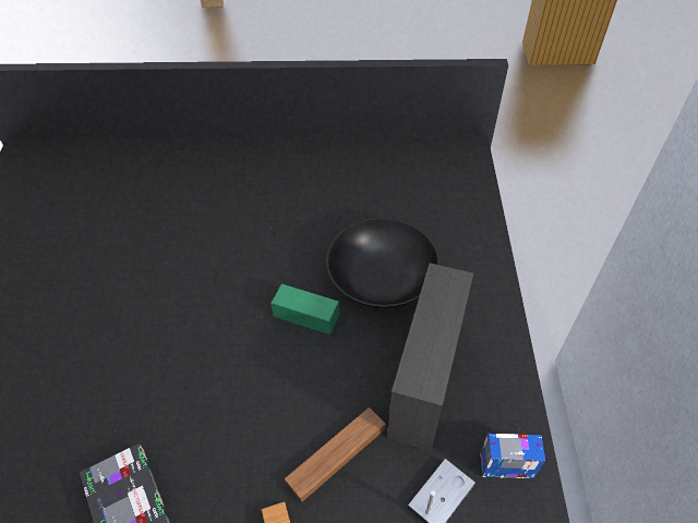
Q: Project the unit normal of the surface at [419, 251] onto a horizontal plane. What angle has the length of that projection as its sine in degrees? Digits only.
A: 50
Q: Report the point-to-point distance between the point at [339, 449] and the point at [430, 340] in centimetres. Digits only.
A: 18
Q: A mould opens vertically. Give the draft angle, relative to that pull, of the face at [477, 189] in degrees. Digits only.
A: 90
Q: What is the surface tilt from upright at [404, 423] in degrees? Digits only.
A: 0
